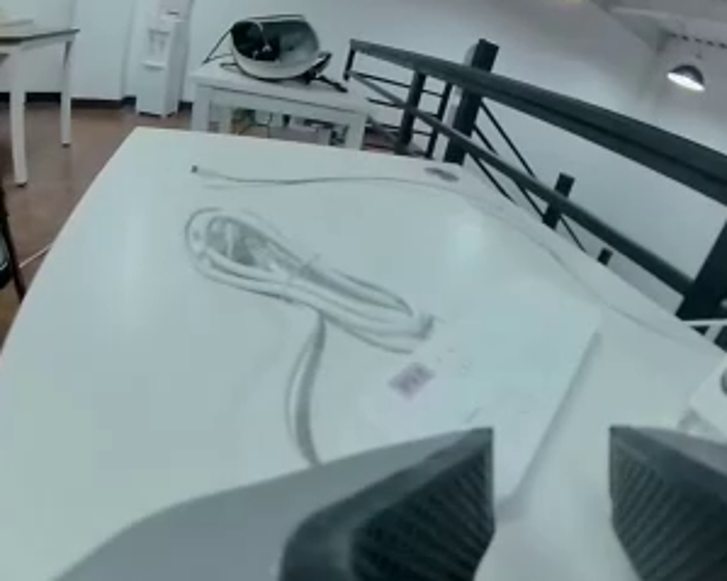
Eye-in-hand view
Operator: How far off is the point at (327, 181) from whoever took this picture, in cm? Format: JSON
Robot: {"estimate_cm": 51.2}
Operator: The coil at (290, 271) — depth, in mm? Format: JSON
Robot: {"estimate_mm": 299}
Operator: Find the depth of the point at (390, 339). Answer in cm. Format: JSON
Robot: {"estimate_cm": 25.9}
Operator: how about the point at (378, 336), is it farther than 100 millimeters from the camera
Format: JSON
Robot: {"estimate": true}
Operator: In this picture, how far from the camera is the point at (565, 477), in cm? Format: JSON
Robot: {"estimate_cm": 17.2}
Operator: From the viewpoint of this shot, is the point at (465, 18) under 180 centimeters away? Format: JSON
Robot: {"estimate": false}
